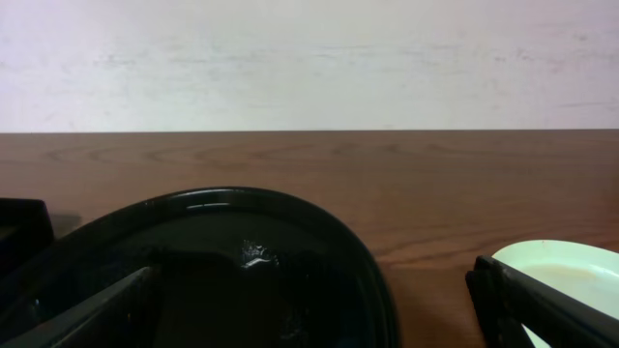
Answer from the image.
The estimated depth of the surface at (160,64) from the camera is 567 mm.
Seen from the camera, the surface at (39,118) lies at a depth of 641 mm.
In camera coordinates, the surface at (284,65) has a depth of 562 mm.
Depth-wise, the surface at (377,109) exceeds the surface at (34,204) by 249 mm.
The photo places the surface at (275,169) at a depth of 495 mm.
